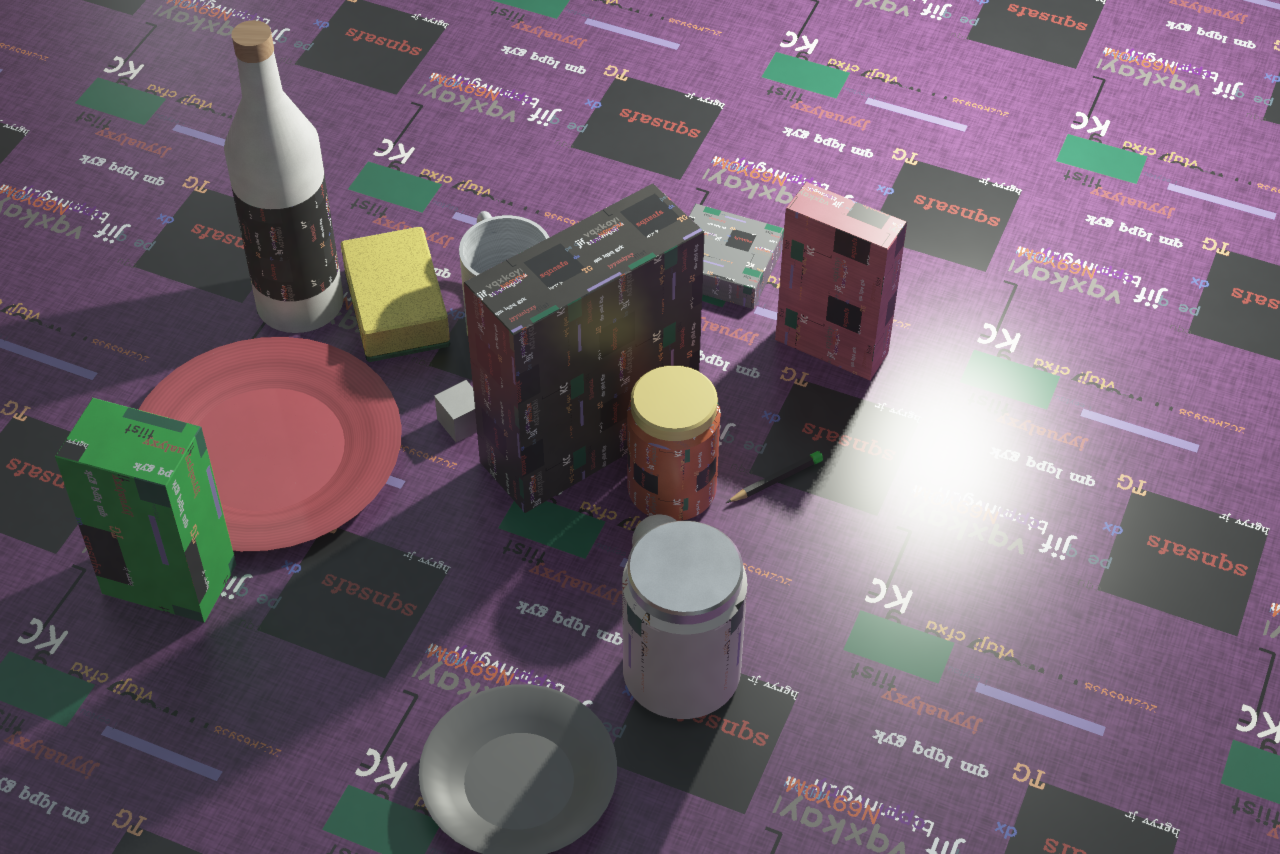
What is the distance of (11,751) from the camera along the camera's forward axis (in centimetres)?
155.1

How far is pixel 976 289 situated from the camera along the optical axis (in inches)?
72.67

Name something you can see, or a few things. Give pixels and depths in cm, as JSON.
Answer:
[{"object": "pencil", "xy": [778, 476], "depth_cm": 170.4}, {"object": "jar", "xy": [683, 619], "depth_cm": 146.6}]

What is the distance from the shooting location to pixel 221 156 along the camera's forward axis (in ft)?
6.395

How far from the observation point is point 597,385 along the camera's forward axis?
163.4 centimetres

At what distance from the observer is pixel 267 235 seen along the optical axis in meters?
1.719

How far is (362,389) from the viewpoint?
5.758 feet

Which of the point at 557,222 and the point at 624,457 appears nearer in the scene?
the point at 624,457

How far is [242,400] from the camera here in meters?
1.758

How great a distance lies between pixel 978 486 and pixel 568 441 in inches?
13.28

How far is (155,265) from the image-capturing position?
1.861 metres

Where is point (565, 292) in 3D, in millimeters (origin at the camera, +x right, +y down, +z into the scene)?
(-55, -99, 1547)

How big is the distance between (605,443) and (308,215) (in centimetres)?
30.6

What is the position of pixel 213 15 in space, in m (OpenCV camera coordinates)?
(-0.421, -0.407, 2.075)

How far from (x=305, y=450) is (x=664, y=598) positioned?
0.401 metres

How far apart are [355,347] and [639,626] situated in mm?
446

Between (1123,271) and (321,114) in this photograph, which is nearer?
(1123,271)

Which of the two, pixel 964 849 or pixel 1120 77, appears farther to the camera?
pixel 1120 77
